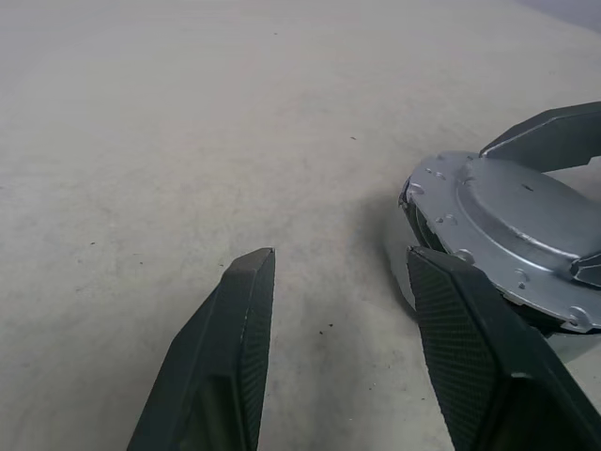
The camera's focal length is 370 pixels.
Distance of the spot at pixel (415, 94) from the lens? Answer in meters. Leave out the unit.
0.248
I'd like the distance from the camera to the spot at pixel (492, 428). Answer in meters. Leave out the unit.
0.062
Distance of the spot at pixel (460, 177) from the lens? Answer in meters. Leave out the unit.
0.134
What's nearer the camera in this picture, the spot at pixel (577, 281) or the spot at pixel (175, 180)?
spot at pixel (577, 281)
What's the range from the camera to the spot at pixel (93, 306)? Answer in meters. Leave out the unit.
0.119
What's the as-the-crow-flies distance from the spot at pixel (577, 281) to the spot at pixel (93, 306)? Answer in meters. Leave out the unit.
0.148
